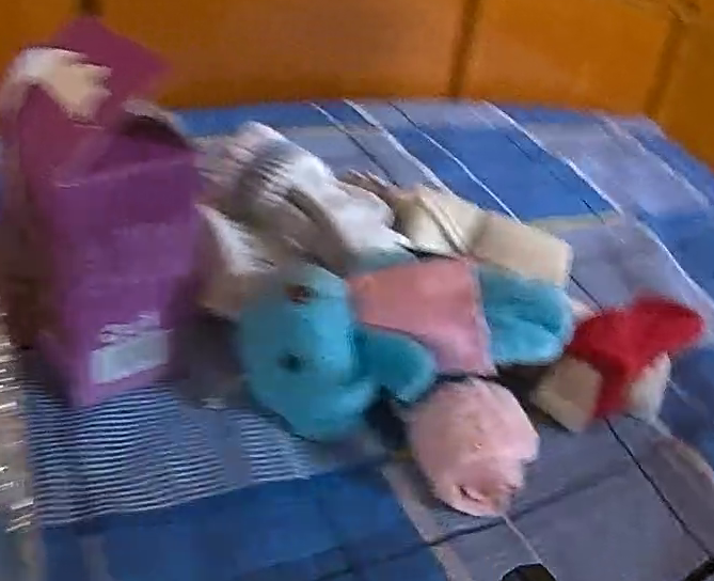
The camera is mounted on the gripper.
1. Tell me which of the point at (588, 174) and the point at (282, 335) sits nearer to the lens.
The point at (282, 335)
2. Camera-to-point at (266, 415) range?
29.5 cm
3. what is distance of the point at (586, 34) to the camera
74.7 cm
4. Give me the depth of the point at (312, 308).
26.3 cm
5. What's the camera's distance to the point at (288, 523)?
25.1 cm
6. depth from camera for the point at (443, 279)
28.4 cm
